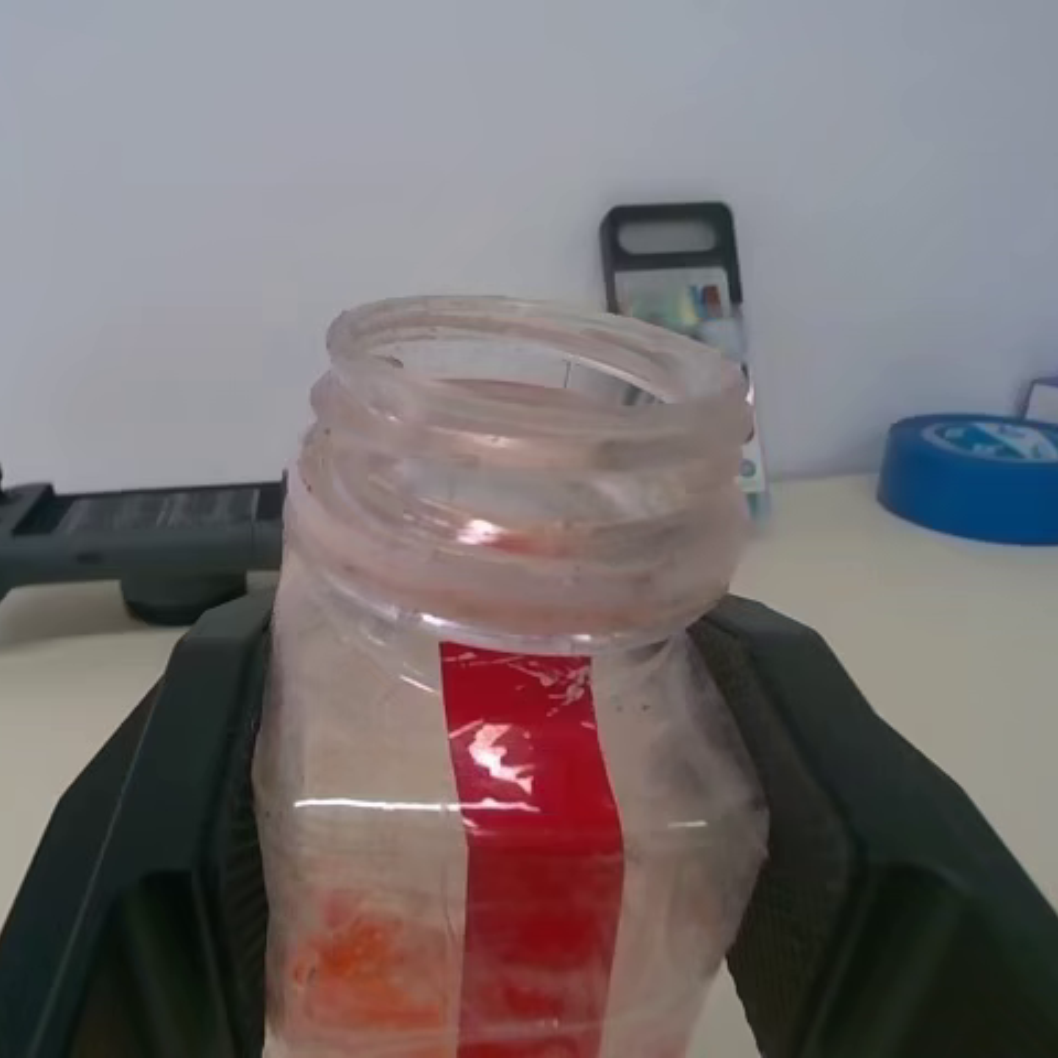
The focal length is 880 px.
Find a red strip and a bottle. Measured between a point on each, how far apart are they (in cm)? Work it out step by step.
Red strip: pixel (527, 761), depth ≈ 6.6 cm
Bottle: pixel (514, 814), depth ≈ 6.3 cm
Difference across the image ≈ 0.3 cm
Depth difference = 6.6 - 6.3 = 0.3 cm
Distance = sqrt(difference across the image^2 + depth difference^2) = sqrt(0.3^2 + 0.3^2) = 0.4 cm
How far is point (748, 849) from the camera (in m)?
0.067
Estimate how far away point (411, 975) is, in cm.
6.8
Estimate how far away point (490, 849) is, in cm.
6.3
